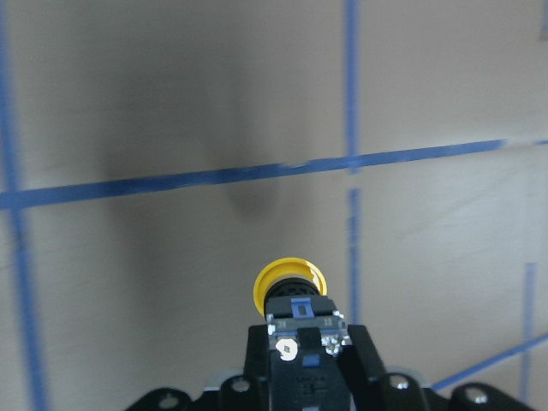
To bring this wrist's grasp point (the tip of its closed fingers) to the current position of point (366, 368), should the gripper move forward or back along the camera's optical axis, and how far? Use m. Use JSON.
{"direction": "back", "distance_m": 0.037}

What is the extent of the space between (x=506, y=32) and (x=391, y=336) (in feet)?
1.038

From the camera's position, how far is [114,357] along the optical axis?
270 mm

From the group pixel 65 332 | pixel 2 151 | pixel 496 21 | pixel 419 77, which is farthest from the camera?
pixel 496 21

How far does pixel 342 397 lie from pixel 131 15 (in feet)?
0.808

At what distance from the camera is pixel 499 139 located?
0.406m

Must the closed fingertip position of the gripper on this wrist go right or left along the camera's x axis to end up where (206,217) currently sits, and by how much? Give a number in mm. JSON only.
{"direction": "left", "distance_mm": 63}

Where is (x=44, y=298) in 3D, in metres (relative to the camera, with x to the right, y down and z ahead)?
(-0.145, 0.057, 0.248)

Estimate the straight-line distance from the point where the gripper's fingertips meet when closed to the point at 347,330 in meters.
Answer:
0.020

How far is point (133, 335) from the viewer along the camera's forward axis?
0.900 ft

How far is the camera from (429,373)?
0.403m

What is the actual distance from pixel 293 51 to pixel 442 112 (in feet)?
0.525

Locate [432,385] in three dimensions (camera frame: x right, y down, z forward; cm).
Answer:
(16.1, 18.3, 40.7)

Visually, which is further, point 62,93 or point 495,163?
point 495,163

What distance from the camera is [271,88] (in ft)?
0.968

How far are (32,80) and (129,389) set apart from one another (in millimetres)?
210

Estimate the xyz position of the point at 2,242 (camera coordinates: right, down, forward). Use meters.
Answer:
(-0.163, 0.021, 0.236)

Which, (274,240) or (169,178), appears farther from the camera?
(274,240)

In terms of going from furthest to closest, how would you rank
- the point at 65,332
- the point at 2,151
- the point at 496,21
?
the point at 496,21 → the point at 65,332 → the point at 2,151

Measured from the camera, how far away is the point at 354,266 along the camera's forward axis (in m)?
0.347

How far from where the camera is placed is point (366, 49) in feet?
1.066

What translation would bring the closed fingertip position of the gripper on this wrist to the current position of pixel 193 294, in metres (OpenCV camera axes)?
(-0.073, 0.006, 0.129)

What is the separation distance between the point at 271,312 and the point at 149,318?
0.506ft

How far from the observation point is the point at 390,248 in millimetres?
362

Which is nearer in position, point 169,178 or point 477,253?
point 169,178

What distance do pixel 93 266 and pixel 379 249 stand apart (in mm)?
234

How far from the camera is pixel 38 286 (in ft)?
0.808
